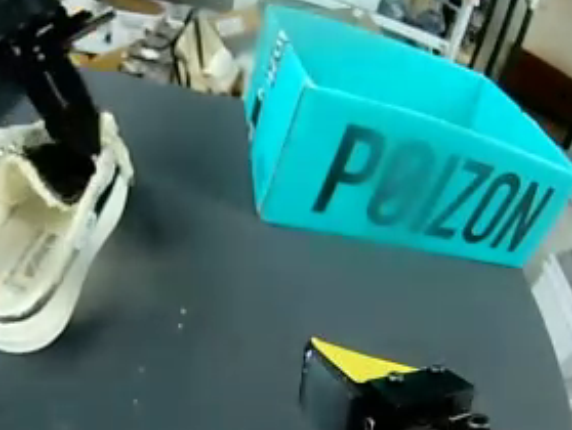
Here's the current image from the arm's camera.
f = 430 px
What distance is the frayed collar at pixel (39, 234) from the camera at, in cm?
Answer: 30.3 cm, roughly.
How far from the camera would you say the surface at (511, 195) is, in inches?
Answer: It's 18.1 in away.
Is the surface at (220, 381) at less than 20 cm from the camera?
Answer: No
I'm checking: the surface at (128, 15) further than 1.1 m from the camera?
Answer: Yes
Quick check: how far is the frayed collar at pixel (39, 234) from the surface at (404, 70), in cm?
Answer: I get 56.9 cm.
